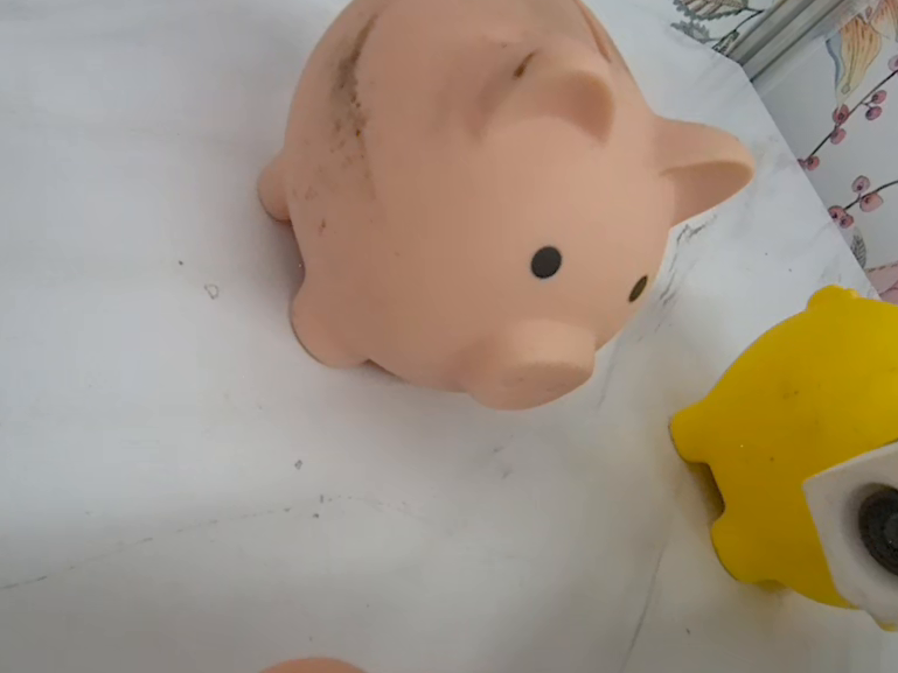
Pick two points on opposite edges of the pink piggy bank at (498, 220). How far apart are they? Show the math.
Actual span ≈ 10.3 cm
Endpoints: (307, 64), (624, 323)
Apparent span = √((624 − 307)² + (323 − 64)²) = 409 px
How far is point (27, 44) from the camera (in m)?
0.22
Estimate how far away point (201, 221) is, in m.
0.23
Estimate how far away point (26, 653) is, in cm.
14.9
